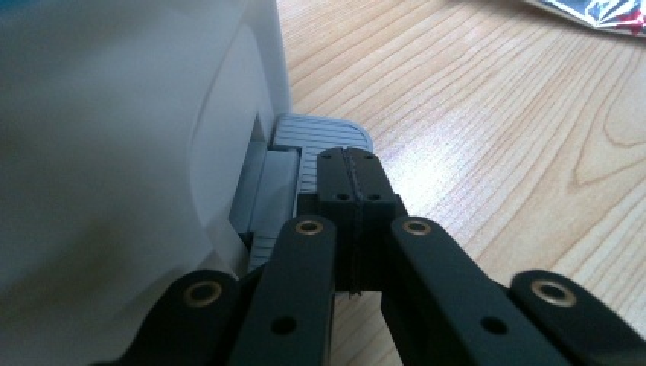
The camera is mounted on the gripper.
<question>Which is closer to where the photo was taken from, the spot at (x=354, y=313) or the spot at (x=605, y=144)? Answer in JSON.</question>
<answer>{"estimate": "spot at (x=354, y=313)"}</answer>
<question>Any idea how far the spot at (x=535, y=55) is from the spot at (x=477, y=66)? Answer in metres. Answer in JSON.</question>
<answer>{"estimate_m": 0.030}</answer>
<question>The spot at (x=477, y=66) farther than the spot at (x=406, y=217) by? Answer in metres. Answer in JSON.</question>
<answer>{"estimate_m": 0.084}</answer>
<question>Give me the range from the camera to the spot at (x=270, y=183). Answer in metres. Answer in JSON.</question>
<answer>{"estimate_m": 0.112}</answer>
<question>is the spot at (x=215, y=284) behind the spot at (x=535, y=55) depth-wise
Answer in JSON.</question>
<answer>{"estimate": false}</answer>
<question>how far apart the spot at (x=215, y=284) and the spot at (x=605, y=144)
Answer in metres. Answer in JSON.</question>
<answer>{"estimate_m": 0.155}</answer>
